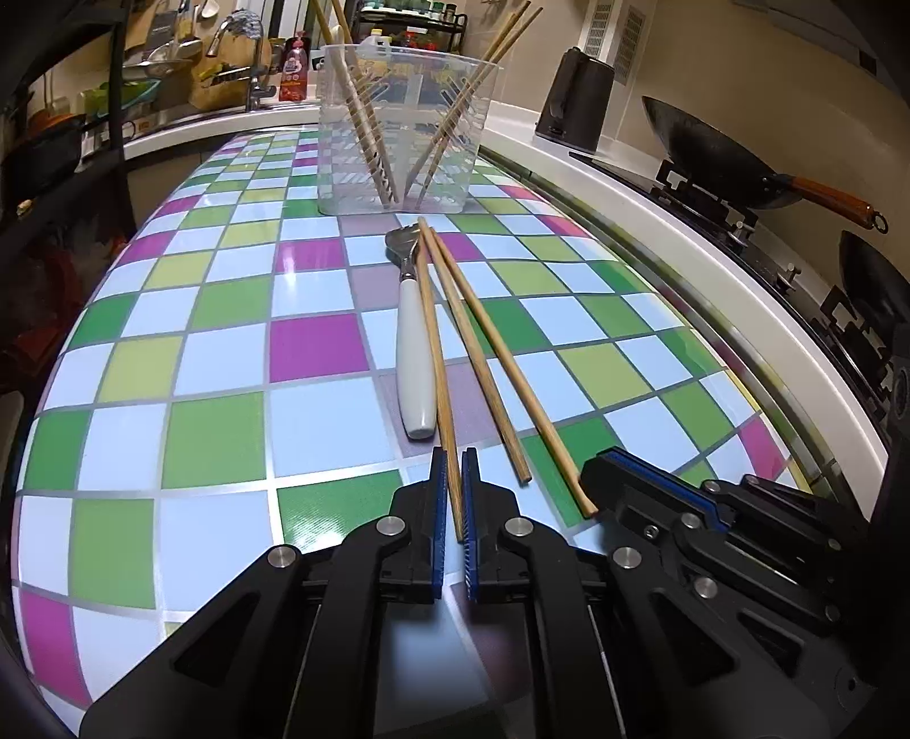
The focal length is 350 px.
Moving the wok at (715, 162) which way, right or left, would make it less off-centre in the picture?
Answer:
left
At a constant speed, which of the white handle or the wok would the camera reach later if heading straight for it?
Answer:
the wok
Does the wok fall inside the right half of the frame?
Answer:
yes
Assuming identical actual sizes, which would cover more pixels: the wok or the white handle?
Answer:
the white handle
